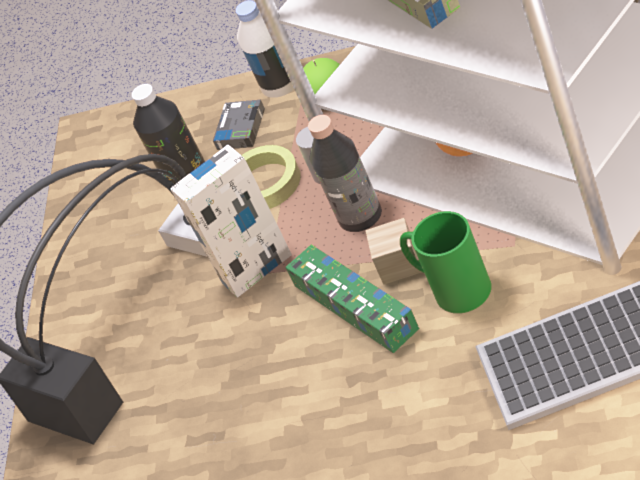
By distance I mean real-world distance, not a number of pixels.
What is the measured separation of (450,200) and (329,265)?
189 millimetres

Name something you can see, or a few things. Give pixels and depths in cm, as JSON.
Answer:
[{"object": "bottle", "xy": [164, 131], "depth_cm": 246.2}]

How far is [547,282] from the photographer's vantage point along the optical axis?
2205 mm

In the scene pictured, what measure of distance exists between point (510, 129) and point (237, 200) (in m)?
0.360

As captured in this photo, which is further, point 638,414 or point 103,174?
point 103,174

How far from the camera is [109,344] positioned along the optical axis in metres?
2.373

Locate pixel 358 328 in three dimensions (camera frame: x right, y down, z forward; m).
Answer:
(0.048, 0.111, 2.246)

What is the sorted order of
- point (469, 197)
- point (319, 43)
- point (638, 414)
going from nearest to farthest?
point (638, 414), point (469, 197), point (319, 43)

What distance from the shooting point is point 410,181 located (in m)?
2.390

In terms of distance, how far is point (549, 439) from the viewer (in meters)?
2.047

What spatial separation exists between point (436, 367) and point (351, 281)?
0.166m

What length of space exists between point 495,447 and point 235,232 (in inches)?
18.19

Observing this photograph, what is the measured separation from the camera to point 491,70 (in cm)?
203.7

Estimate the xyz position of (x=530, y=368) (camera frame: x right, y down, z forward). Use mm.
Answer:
(248, 151, 2102)

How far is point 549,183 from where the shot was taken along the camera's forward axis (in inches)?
90.82

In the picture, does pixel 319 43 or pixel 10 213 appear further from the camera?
pixel 319 43

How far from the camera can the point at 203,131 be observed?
2603mm

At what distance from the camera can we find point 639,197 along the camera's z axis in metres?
2.242
